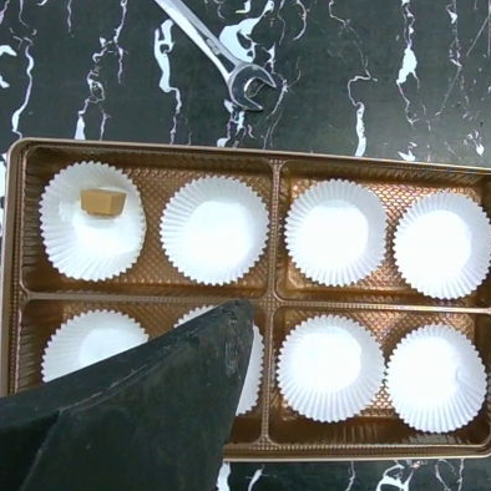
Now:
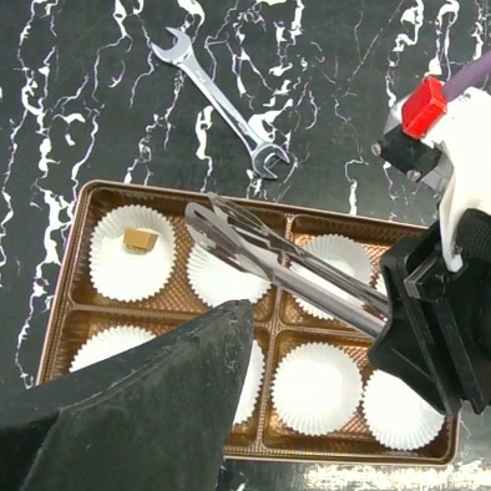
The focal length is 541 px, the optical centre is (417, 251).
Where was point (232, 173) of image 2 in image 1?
[207, 107]
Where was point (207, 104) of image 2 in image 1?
[164, 17]
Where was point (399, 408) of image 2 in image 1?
[431, 380]
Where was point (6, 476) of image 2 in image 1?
on the gripper
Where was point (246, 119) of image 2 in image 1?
[215, 33]
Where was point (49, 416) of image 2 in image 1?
on the gripper
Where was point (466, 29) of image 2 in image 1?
out of view
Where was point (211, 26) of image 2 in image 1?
out of view
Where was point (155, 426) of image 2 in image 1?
on the gripper
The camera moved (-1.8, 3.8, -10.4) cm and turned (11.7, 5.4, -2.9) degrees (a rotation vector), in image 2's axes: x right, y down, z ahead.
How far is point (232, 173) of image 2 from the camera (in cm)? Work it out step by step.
In image 1: (207, 107)
Lens distortion: small
Without the rotation = (207, 107) rotated by (-11.7, -5.4, 2.9) degrees = (159, 206)
Disparity in x = 159 - 232 = -73 px
Pixels from centre = 159 - 417 = -258 px
Depth = (focal length × move right - pixels from centre × move ahead) / disparity = (541 × (-1.8) - (-258) × (-10.4)) / (-73) = (-973.8 - 2683.2) / (-73) = -3657 / (-73) = 50.1 cm
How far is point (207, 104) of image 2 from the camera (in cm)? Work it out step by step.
In image 1: (164, 17)
Lens distortion: small
Without the rotation = (164, 17) rotated by (-11.7, -5.4, 2.9) degrees = (128, 118)
Disparity in x = 128 - 207 = -79 px
Pixels from centre = 128 - 417 = -289 px
Depth = (focal length × move right - pixels from centre × move ahead) / disparity = (541 × (-1.8) - (-289) × (-10.4)) / (-79) = (-973.8 - 3005.6) / (-79) = -3979.4 / (-79) = 50.4 cm
